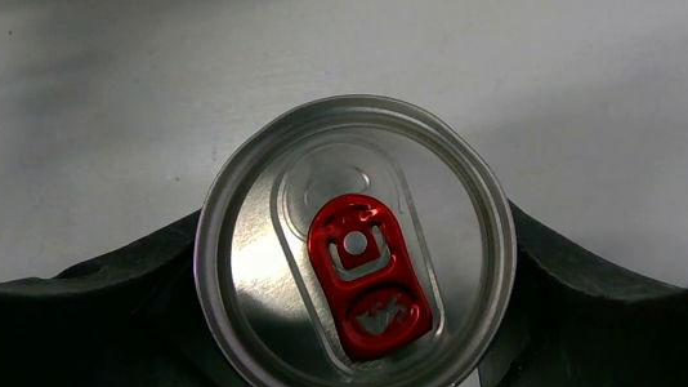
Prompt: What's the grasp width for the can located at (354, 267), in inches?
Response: About 2.0in

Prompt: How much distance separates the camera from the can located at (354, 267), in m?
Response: About 0.082m

